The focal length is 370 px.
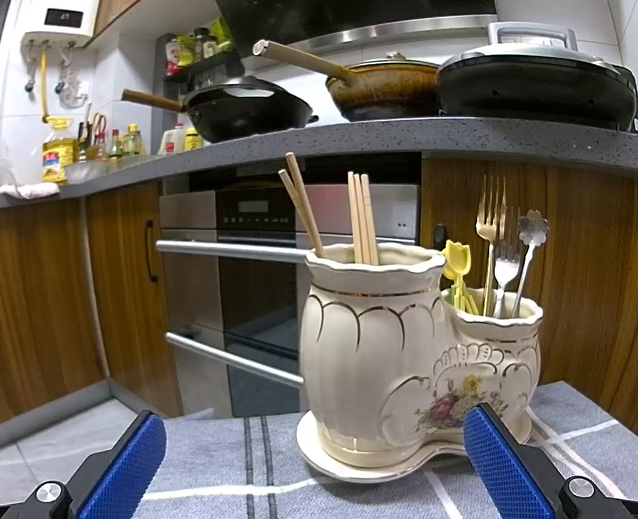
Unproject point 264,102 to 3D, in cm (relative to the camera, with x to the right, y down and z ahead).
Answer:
(-14.1, -41.8, 92.0)

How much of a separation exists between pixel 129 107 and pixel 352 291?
5.351ft

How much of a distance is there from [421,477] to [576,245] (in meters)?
0.33

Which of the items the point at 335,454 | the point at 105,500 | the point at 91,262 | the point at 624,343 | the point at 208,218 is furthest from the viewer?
the point at 91,262

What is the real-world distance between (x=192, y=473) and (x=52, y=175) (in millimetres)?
1448

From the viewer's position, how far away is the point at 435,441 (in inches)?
9.01

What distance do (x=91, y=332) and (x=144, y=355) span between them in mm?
313

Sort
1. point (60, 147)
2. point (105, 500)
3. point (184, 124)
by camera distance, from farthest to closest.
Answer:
point (184, 124), point (60, 147), point (105, 500)

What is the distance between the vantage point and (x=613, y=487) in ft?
0.56

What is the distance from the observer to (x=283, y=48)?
1.846 feet

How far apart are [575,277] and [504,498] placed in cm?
41.2

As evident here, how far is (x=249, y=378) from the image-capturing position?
71.0 centimetres

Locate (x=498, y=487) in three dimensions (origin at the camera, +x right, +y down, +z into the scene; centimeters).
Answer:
(4.6, 5.6, 7.3)

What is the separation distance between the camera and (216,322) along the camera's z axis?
2.430ft

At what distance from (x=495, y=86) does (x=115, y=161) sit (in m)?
1.34

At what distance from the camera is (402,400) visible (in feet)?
0.63

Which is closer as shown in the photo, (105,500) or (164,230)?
(105,500)

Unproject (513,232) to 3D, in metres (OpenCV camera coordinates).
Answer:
(0.161, -0.026, 0.280)

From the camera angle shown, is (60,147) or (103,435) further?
(60,147)

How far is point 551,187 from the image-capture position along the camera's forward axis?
1.262 ft

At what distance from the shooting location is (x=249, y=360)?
2.126 ft

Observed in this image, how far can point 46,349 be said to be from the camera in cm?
92.9
